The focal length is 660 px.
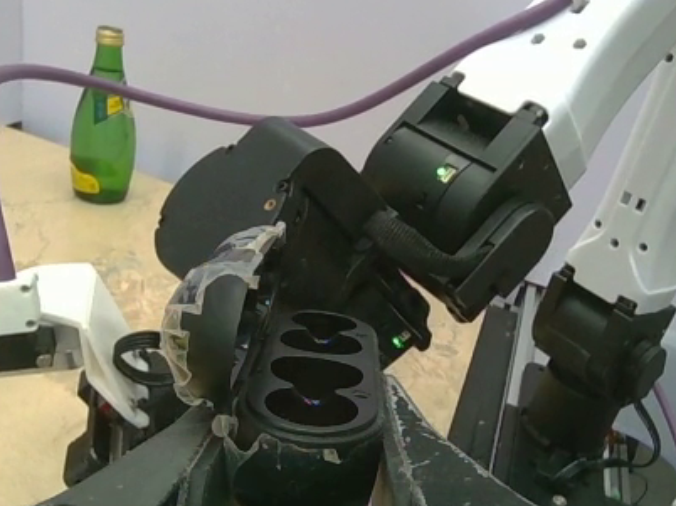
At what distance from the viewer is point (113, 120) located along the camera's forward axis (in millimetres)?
703

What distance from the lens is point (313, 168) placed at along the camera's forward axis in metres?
0.220

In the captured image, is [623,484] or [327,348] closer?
[327,348]

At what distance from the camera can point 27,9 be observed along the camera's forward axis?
885mm

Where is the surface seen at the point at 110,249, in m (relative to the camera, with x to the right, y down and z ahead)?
(-0.227, -0.003, 0.656)

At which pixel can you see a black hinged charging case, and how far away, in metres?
(313, 379), 0.125 metres

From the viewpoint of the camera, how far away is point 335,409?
0.114m

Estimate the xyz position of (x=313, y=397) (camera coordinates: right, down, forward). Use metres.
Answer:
(-0.005, 0.027, 0.124)

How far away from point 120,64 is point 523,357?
0.516 metres

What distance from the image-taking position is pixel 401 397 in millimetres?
126

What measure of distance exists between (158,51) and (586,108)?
0.679 meters

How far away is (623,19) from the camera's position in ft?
0.905

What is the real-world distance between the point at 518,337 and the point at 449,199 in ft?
1.477

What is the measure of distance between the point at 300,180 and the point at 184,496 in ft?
0.487

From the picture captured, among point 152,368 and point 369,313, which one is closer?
point 369,313

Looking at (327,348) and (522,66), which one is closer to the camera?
(327,348)

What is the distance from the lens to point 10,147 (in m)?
0.837

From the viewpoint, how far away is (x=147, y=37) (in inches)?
33.04
